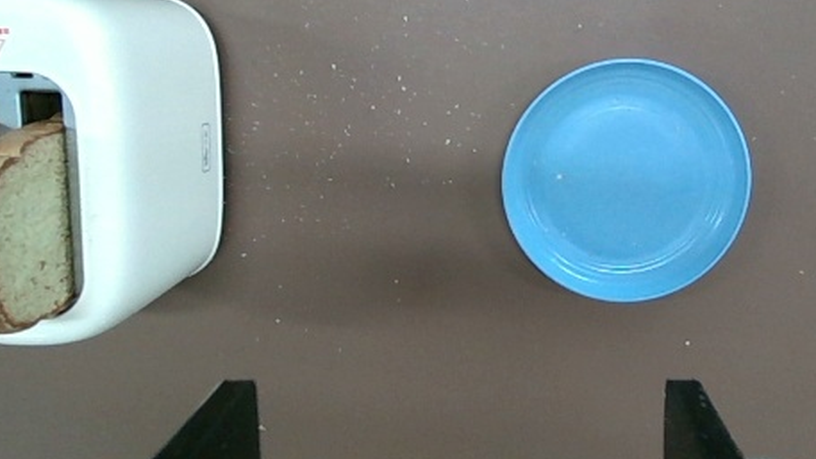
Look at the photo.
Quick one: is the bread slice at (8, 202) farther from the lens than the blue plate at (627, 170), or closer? Closer.
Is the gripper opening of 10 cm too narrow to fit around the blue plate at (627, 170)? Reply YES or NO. YES.
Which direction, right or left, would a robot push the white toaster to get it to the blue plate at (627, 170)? Right.
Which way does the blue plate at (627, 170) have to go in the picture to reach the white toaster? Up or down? Up.
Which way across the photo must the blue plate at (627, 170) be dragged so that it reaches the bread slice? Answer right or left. Left.
